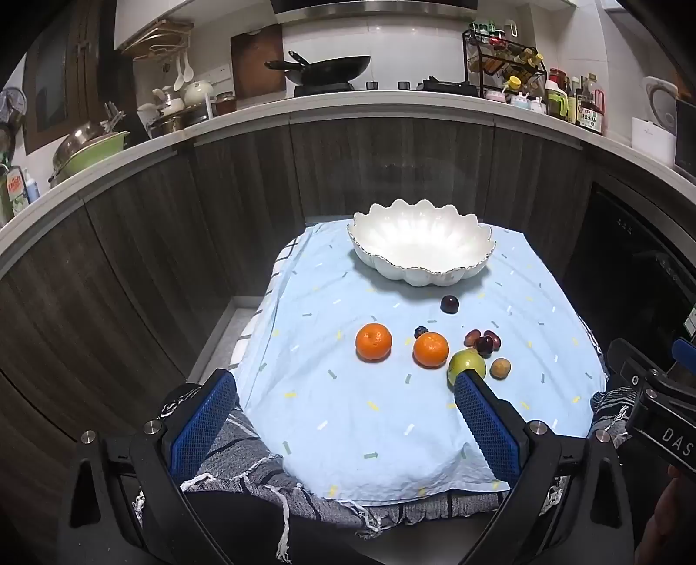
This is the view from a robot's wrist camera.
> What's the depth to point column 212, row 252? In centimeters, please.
92.8 centimeters
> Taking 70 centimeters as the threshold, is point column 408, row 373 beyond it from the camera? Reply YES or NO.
NO
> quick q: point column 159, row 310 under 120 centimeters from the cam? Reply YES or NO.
YES
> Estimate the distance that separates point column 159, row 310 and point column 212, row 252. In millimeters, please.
344 millimeters
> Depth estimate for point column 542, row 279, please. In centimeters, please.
42.5 centimeters
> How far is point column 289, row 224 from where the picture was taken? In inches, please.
33.7 inches
